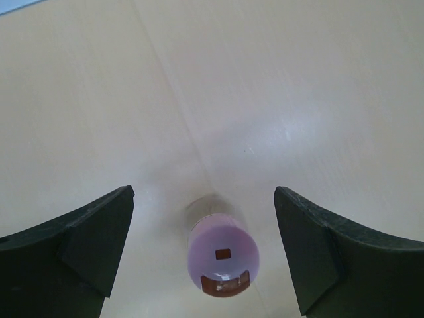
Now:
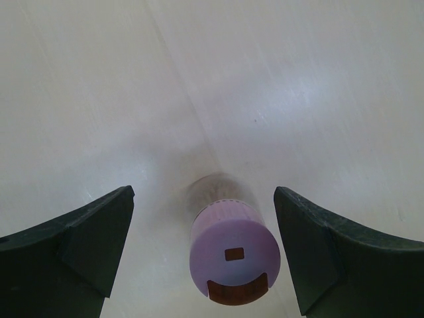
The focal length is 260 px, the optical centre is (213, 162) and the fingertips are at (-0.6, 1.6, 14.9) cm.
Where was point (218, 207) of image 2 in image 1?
[211, 218]
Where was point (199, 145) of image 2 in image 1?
[196, 171]
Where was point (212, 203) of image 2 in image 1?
[206, 216]
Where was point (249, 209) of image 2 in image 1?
[237, 221]
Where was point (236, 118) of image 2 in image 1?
[228, 149]
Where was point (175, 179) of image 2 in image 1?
[175, 199]
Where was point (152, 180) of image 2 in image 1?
[155, 201]
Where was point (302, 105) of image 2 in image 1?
[284, 139]
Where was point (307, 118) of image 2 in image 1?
[289, 151]
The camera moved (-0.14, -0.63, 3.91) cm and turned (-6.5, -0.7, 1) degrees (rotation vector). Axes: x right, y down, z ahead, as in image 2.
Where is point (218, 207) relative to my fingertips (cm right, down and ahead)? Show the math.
In image 1: (211, 218)
Lens distortion: small
With the camera's turn undone = (211, 218) rotated by (6.5, 0.7, -1) degrees = (215, 188)
Disparity in y = 188 - 207 = -19 px
Pixels from centre = 188 - 162 = 26 px
Depth = (focal length · move down - pixels from centre · move ahead) / disparity = (260 · (-0.63) - 26 · 3.91) / (-19) = (-163.8 - 101.66) / (-19) = -265.46 / (-19) = 14.0 cm
Right of the camera = (x - centre x) · depth / focal length = (218 - 213) · 14.0 / 260 = 0.3 cm
Down from the camera = (y - centre y) · depth / focal length = (207 - 162) · 14.0 / 260 = 2.4 cm
Offset = (right, down, depth) - fingertips = (0.3, 2.4, 14.0) - (-0.6, 1.6, 14.9) = (0.9, 0.8, -0.9) cm
Between the fingers? yes
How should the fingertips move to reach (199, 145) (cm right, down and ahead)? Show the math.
In image 1: (196, 171)
Lens distortion: small
With the camera's turn undone = (196, 171) rotated by (6.5, 0.7, -1) degrees = (199, 142)
Disparity in y = 142 - 145 = -3 px, too small to triangulate
Depth by eye ≈ 22.2 cm
Right of the camera = (x - centre x) · depth / focal length = (199 - 213) · 22.2 / 260 = -1.2 cm
Down from the camera = (y - centre y) · depth / focal length = (145 - 162) · 22.2 / 260 = -1.5 cm
Offset = (right, down, depth) - fingertips = (-1.2, -1.5, 22.2) - (-0.6, 1.6, 14.9) = (-0.6, -3.1, 7.3) cm
Between the fingers? no
